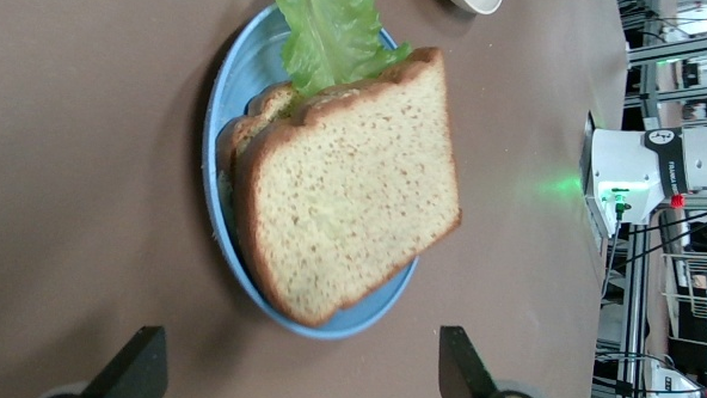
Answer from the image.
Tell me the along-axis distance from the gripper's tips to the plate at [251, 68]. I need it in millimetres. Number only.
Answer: 98
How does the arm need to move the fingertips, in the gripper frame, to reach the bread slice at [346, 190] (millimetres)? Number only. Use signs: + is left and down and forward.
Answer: (-17, -40, 80)
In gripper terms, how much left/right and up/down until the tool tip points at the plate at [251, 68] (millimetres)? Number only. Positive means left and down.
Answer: (35, -104)
